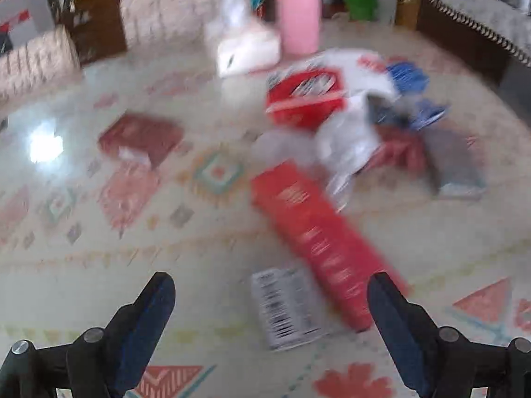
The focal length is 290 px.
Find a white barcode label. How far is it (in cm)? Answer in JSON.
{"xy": [287, 308], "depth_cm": 14.8}
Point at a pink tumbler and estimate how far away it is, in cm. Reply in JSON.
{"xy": [299, 12], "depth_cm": 35.9}
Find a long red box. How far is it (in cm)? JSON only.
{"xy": [315, 242], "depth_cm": 18.3}
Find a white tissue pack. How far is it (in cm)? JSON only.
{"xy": [243, 45], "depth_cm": 35.4}
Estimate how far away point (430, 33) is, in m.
1.25
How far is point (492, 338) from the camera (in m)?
0.15
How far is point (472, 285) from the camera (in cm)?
17.6
